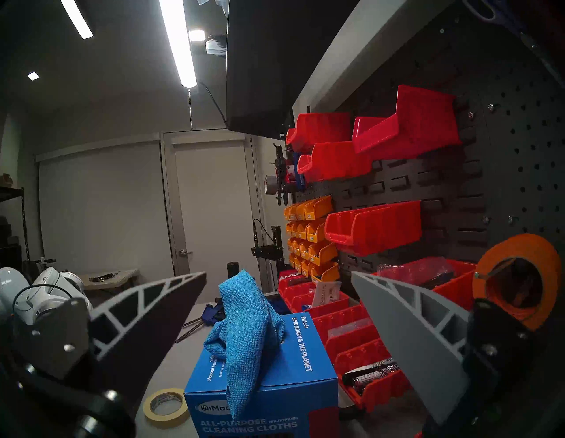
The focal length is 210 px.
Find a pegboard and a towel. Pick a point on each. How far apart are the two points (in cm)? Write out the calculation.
Pegboard: at (468, 201), depth ~ 28.4 cm
Towel: at (246, 339), depth ~ 23.9 cm
Offset across the image ~ 36.3 cm
Depth offset = 28.4 - 23.9 = 4.5 cm
Distance = sqrt(offset across the image**2 + depth offset**2) = sqrt(36.3**2 + 4.5**2) = 36.6 cm
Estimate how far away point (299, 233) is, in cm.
85.1
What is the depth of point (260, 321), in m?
0.26
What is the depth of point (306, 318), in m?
0.38
